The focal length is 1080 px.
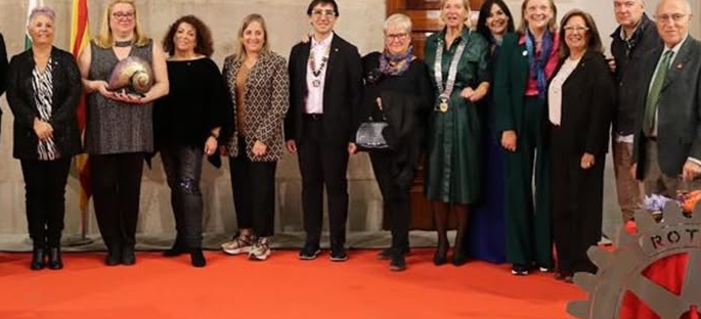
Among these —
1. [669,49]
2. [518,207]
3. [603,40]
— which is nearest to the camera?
[669,49]

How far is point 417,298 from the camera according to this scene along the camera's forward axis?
5705mm

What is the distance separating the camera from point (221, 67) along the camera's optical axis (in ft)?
25.5

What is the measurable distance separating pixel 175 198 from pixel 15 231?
1.69m

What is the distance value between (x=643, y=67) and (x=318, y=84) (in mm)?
1929

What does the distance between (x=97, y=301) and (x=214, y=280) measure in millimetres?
747

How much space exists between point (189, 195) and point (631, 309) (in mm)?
3491

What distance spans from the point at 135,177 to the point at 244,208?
749 mm

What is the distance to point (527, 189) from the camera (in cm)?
639

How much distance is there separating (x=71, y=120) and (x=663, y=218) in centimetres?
374

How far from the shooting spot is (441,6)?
6.99 metres

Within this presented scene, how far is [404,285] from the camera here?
6004mm

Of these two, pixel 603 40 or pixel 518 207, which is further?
pixel 603 40

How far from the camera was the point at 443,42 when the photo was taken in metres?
6.43

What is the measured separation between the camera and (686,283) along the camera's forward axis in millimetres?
3492

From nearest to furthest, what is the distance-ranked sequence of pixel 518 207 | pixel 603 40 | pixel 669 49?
pixel 669 49 < pixel 518 207 < pixel 603 40

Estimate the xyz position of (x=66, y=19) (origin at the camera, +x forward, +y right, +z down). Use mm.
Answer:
(7544, -2006, -985)

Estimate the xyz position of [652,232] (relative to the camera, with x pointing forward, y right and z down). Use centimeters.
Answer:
(354, 98, 24)

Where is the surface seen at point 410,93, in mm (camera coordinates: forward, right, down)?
(6390, 357, -391)

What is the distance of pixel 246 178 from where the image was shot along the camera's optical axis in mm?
6847

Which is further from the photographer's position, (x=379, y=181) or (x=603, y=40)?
(x=603, y=40)

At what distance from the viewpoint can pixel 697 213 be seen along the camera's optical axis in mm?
3483

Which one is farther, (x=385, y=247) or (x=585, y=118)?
(x=385, y=247)
